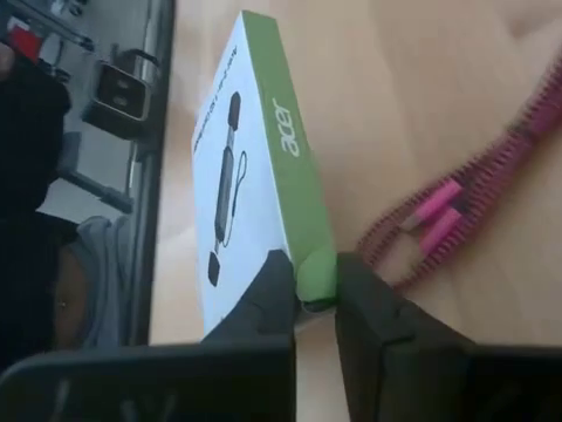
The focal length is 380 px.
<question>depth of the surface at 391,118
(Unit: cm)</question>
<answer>17.5</answer>
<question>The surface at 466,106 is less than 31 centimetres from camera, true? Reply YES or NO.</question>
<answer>YES</answer>
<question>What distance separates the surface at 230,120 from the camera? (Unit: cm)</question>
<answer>15.5</answer>
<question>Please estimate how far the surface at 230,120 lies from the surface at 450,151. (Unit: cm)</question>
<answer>8.9</answer>
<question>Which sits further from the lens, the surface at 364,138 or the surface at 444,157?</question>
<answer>surface at 364,138</answer>
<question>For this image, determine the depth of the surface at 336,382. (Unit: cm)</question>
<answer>15.0</answer>
